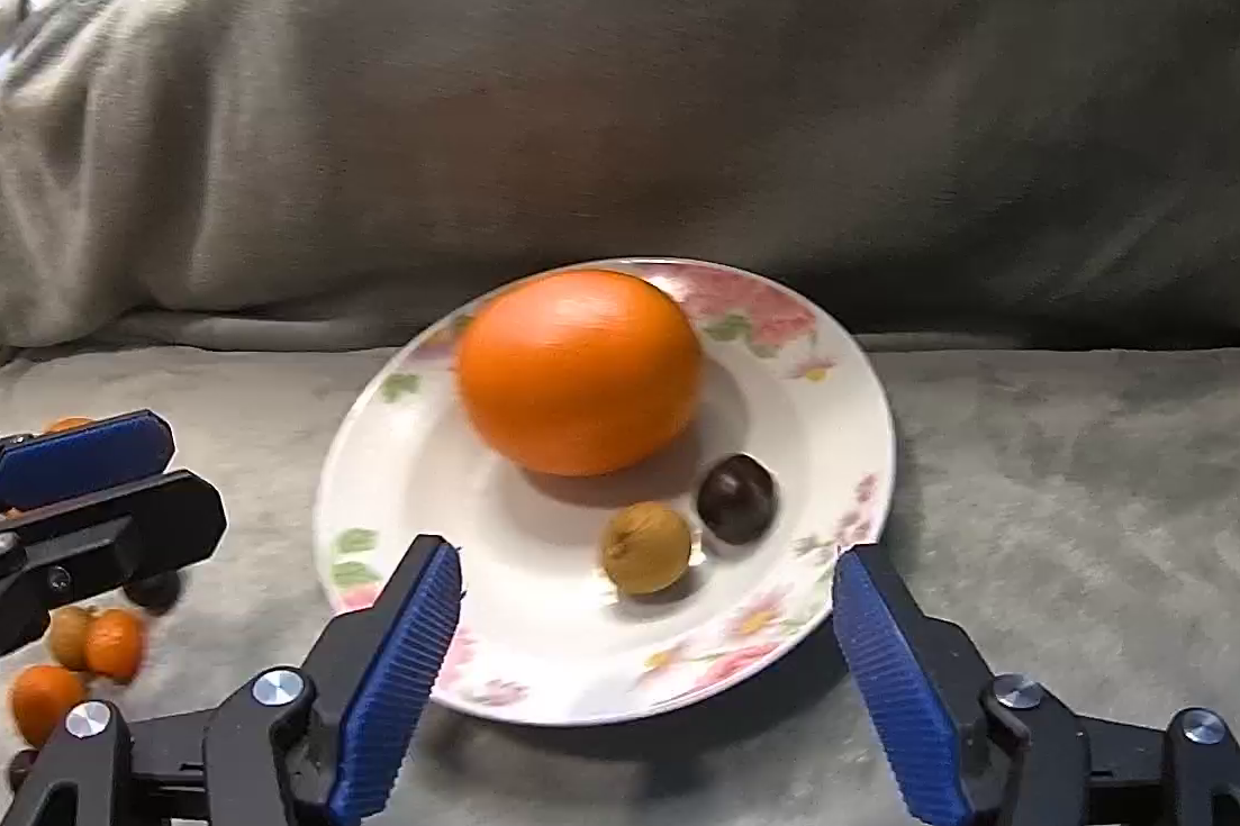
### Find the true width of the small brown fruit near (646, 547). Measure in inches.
1.0 inches

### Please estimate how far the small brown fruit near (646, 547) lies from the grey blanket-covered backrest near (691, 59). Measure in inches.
5.8 inches

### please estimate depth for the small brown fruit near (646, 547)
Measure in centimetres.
18.3 centimetres

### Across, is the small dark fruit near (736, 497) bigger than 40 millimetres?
no

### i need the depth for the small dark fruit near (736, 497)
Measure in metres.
0.194 metres

